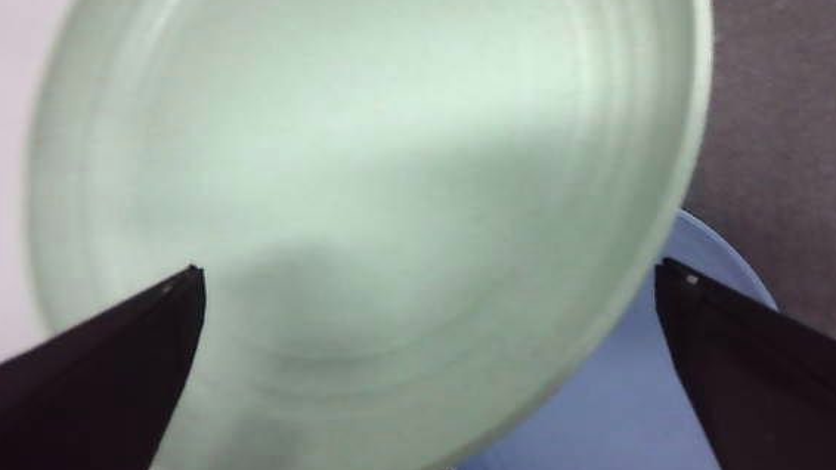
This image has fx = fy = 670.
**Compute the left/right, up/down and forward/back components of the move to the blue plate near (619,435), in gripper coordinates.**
Move 0.097 meters to the right, 0.190 meters down and 0.161 meters forward.

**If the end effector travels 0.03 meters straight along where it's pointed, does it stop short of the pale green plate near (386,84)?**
yes

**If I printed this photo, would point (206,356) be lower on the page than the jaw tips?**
Yes.

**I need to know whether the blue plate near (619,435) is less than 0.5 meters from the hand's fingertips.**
yes

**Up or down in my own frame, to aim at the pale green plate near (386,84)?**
Up, as the camera sees it.

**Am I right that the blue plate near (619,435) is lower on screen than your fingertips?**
Yes.

